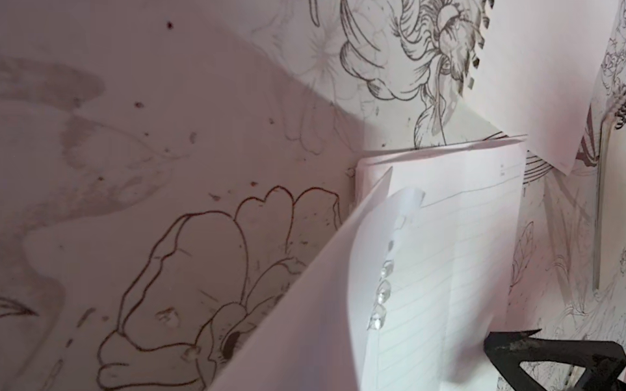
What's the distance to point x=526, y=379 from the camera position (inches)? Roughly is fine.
Point x=526, y=379 appears at a camera distance of 10 inches.
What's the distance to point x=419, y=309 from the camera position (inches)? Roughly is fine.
Point x=419, y=309 appears at a camera distance of 8 inches.
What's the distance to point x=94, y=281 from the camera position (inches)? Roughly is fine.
Point x=94, y=281 appears at a camera distance of 5 inches.
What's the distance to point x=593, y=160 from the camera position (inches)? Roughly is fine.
Point x=593, y=160 appears at a camera distance of 13 inches.
